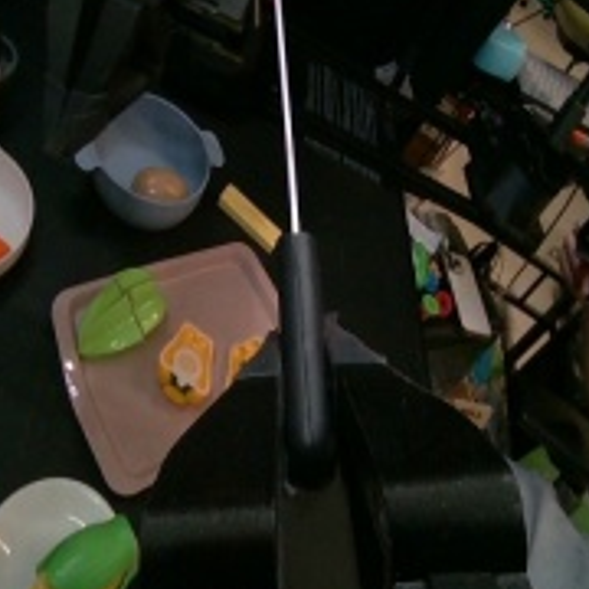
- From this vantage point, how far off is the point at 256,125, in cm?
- 65.0 cm.
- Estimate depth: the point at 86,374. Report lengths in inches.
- It's about 16.2 in away.
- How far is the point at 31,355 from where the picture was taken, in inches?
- It's 15.8 in away.
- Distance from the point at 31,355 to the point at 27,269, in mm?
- Estimated: 61 mm.
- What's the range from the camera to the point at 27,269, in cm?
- 42.9 cm or so.
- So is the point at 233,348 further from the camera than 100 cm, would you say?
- No
